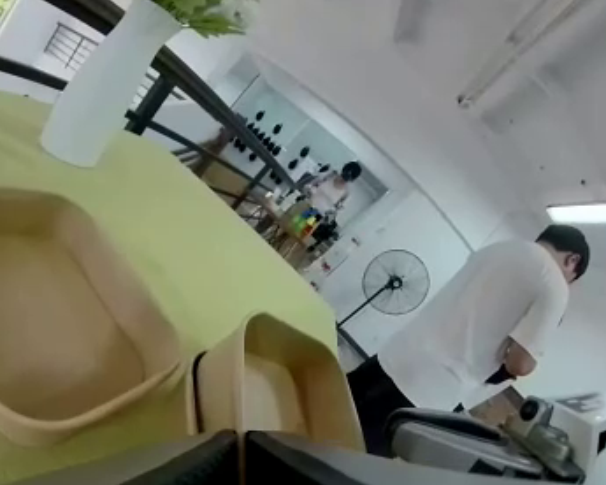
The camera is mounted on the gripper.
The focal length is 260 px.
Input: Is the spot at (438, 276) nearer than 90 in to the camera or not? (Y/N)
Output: N
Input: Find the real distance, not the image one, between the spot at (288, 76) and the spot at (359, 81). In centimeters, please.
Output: ~98.4 cm
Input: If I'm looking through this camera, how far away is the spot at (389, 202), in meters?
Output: ~3.726 m
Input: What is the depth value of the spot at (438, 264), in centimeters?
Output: ~350.8 cm
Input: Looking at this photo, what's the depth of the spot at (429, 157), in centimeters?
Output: ~346.6 cm
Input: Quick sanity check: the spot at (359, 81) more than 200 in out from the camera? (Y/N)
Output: N
